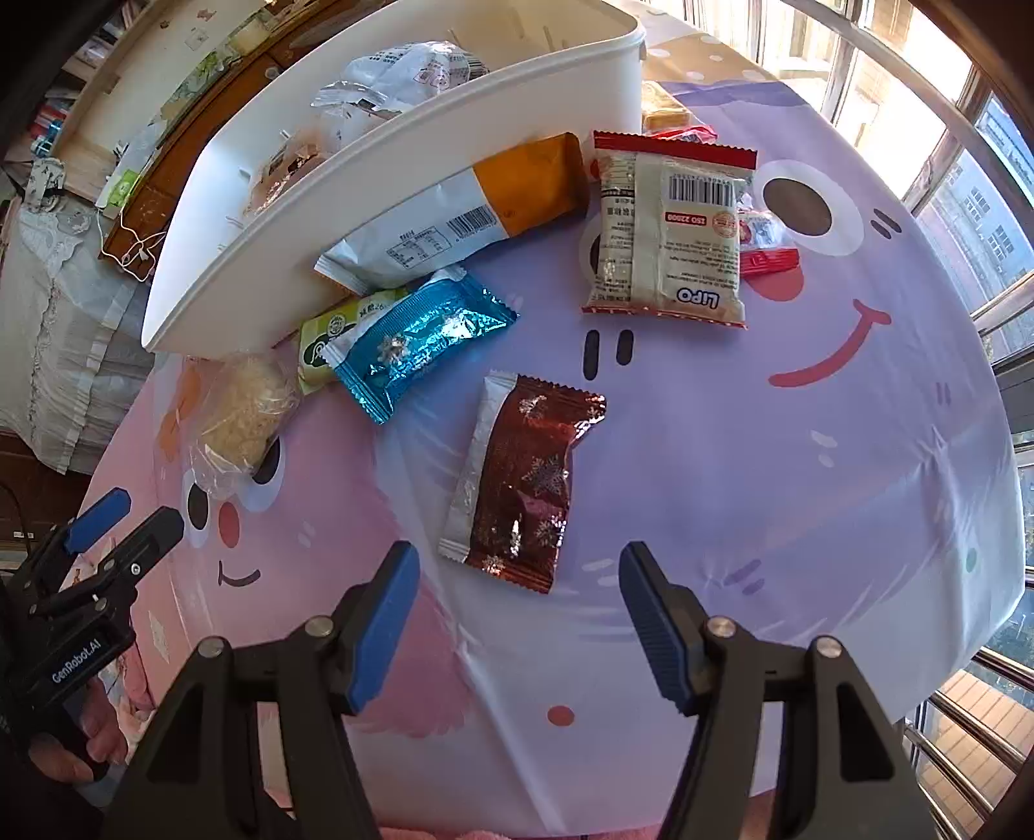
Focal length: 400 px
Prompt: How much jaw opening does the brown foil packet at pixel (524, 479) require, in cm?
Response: 4 cm.

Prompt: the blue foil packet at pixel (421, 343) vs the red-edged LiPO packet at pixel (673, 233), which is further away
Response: The blue foil packet.

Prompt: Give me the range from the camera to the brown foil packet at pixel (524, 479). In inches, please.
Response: 6 in.

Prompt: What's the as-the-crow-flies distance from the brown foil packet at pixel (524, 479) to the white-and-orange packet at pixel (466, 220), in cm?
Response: 11 cm.

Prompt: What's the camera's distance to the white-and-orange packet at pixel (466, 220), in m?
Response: 0.15 m.

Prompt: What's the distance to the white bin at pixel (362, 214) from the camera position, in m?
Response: 0.14 m.

